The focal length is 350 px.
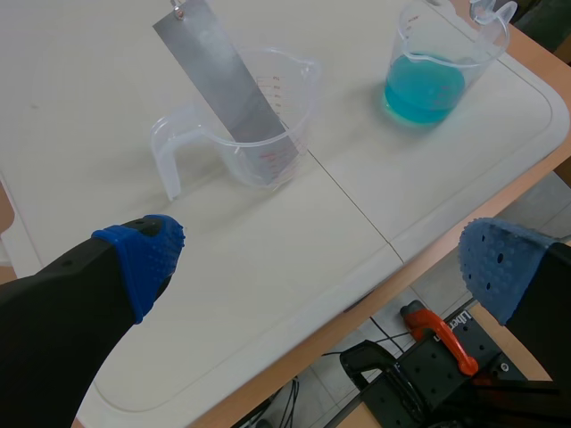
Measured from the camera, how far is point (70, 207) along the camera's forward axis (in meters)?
0.32

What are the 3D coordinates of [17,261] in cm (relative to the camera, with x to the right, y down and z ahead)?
(-22.9, 3.5, 29.3)

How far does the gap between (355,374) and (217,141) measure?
1.449ft

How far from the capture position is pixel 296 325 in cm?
27.7

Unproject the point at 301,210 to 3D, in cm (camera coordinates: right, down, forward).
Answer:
(1.1, -0.9, 31.8)

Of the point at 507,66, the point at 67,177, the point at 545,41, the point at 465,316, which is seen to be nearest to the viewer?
the point at 67,177

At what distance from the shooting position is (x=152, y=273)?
9.8cm

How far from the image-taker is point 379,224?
313mm

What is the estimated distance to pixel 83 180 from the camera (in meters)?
0.33

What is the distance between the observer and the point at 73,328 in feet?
0.24

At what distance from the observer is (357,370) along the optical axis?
52.5 centimetres

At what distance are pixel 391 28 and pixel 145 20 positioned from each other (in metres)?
0.30

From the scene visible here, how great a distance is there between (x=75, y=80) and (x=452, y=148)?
0.41 metres

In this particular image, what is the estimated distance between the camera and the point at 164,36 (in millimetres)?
245

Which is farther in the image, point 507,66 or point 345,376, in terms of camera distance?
point 345,376

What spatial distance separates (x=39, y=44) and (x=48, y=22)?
0.04m

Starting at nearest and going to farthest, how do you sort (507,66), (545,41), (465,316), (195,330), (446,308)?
(195,330)
(507,66)
(465,316)
(545,41)
(446,308)

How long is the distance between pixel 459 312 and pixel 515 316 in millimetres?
452

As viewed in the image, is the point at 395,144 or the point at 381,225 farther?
the point at 395,144

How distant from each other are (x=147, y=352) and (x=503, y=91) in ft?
1.42

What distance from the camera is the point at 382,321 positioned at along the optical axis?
45.46 inches

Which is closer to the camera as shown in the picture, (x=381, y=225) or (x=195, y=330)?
(x=195, y=330)

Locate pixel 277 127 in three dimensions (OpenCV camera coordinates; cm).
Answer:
(-1.0, -7.9, 29.5)
